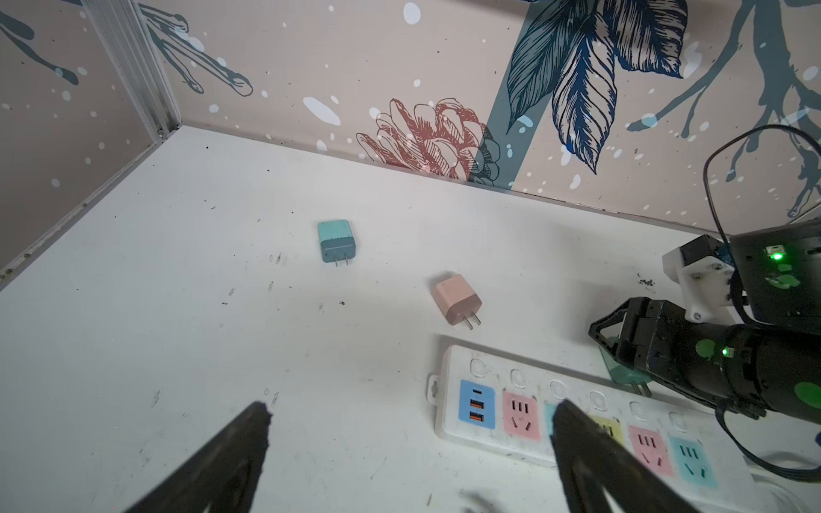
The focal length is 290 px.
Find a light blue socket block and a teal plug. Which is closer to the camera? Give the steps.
Light blue socket block: at (688, 451), depth ≈ 27.5 cm
Teal plug: at (338, 244), depth ≈ 35.4 cm
Comparison: 27.5 < 35.4
Closer: light blue socket block
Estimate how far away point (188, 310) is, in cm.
30.2
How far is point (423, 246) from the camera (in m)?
0.412
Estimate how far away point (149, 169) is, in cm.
40.7
